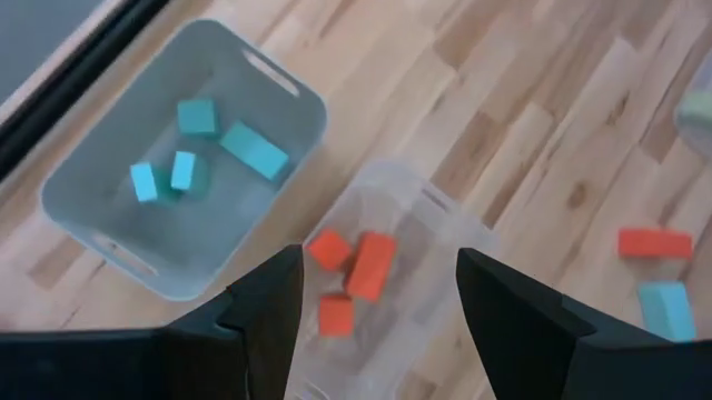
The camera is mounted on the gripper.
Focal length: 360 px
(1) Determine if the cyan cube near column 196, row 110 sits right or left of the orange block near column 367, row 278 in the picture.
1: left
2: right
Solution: 1: left
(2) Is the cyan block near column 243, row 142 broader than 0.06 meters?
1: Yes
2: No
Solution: 2: No
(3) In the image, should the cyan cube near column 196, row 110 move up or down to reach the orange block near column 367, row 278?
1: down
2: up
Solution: 1: down
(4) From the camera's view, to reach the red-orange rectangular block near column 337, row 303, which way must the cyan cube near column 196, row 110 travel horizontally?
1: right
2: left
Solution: 1: right
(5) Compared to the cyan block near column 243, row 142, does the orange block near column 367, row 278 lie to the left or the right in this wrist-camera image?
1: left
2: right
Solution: 2: right
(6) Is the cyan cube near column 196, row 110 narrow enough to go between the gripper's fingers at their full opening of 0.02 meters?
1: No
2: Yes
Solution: 1: No
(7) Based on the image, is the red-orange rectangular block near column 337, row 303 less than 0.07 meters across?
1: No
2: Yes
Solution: 2: Yes
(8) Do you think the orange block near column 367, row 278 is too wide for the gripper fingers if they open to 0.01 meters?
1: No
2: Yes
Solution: 2: Yes
